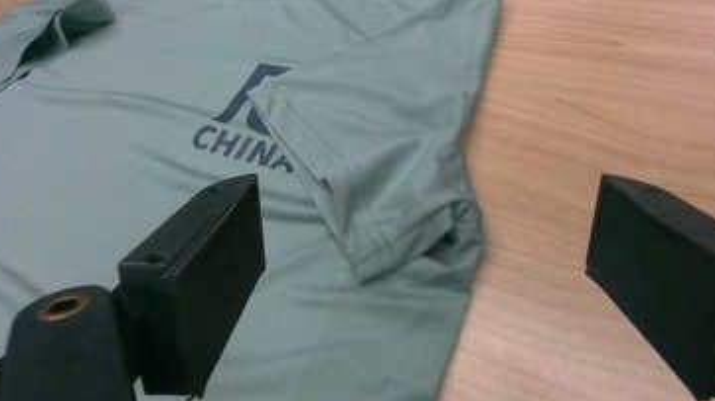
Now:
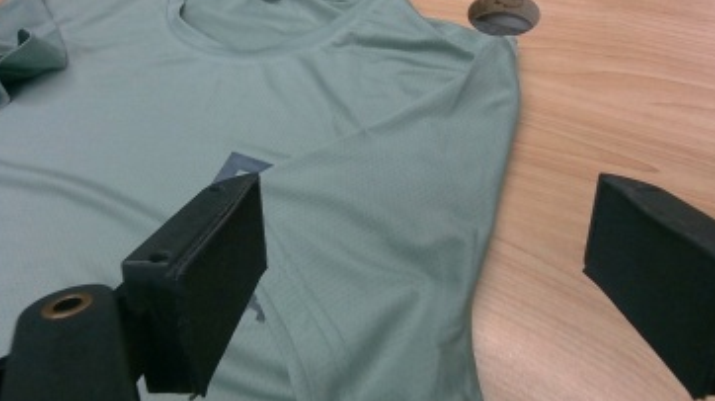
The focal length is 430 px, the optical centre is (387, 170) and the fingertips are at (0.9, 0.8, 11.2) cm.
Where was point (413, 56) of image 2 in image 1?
out of view
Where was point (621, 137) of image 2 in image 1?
[589, 24]
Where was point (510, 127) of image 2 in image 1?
[492, 21]
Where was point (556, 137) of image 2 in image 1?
[533, 29]
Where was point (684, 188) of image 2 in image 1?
[644, 53]
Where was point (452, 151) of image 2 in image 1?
[444, 42]
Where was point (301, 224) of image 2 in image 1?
[320, 104]
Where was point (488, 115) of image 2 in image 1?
[474, 14]
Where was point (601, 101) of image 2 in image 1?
[572, 1]
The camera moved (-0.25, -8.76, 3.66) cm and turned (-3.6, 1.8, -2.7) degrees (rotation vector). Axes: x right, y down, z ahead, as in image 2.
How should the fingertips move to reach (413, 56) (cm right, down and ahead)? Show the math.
Same point in image 1: out of view, so can't triangulate
Depth by eye ≈ 28.4 cm
Right of the camera = (x - centre x) · depth / focal length = (413 - 387) · 28.4 / 430 = 1.7 cm
Down from the camera = (y - centre y) · depth / focal length = (56 - 170) · 28.4 / 430 = -7.5 cm
From the fingertips = (right, down, depth) - fingertips = (1.7, -7.5, 28.4) - (0.9, 0.8, 11.2) = (0.8, -8.3, 17.2) cm
Between the fingers? no
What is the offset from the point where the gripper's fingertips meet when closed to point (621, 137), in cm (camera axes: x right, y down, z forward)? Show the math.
Same point in image 1: (589, 24)
Lens distortion: small
Corrected for the turn = (589, 24) rotated by (3.6, -1.8, 2.7) degrees = (584, 5)
Shift in y = 5 - 137 = -132 px
Pixels from centre = 5 - 170 = -165 px
Depth = (focal length · move down - pixels from centre · move ahead) / shift = (430 · (-8.76) - (-165) · 3.66) / (-132) = (-3766.8 - (-603.9)) / (-132) = -3162.9 / (-132) = 24.0 cm
Right of the camera ≈ 13.2 cm
Down from the camera ≈ -1.9 cm
From the fingertips = (right, down, depth) - fingertips = (13.2, -1.9, 24.0) - (0.9, 0.8, 11.2) = (12.3, -2.7, 12.8) cm
Between the fingers? no
